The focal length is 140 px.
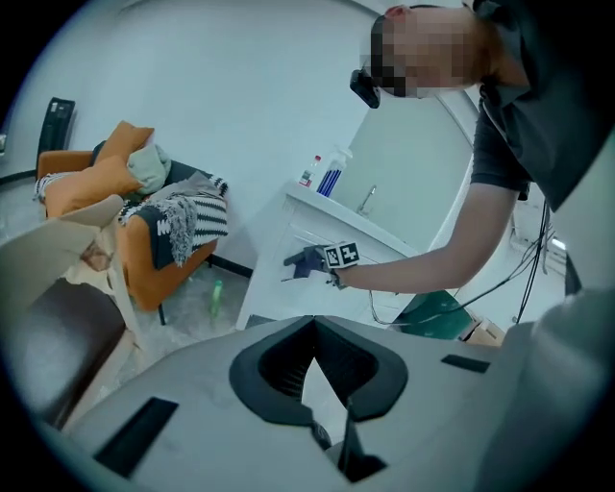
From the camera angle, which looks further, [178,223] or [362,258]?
[362,258]

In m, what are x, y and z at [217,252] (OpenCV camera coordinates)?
(-0.701, 0.050, 0.998)

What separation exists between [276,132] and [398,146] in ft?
3.432

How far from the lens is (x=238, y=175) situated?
833 mm

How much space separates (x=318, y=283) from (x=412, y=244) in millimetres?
1400

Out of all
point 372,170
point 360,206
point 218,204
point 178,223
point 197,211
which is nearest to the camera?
point 178,223

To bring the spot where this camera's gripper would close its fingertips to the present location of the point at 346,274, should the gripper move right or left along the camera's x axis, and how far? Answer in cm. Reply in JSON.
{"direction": "right", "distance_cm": 9.5}

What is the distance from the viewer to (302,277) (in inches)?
23.72

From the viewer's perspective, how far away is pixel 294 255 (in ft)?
1.885

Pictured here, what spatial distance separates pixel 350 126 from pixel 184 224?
1.093 meters

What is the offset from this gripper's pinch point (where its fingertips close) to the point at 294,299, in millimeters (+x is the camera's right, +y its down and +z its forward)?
(-81, 203, 555)

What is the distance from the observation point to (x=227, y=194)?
864 millimetres

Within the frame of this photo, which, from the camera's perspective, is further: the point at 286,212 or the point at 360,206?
the point at 360,206

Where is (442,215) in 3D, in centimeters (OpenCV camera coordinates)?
(161.3, -36.5, 138.4)

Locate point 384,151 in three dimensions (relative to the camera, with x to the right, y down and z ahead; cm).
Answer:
(64.4, -81.1, 103.6)

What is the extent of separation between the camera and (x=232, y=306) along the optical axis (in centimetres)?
80.8

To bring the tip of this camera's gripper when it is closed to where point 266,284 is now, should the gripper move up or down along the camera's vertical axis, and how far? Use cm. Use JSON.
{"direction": "down", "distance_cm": 11.8}

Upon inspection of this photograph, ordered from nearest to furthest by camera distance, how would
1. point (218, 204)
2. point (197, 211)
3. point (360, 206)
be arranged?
1. point (197, 211)
2. point (218, 204)
3. point (360, 206)

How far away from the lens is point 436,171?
115.6 centimetres

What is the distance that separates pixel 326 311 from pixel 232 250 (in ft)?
2.605

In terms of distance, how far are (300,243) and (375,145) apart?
1.110 meters

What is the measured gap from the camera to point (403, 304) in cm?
84.6

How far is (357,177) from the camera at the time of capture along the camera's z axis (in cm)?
110.2

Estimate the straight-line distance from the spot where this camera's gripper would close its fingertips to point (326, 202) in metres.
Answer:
0.423

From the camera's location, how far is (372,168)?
1.085 meters

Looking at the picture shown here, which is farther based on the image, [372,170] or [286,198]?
[372,170]

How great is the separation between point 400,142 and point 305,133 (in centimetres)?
89.2
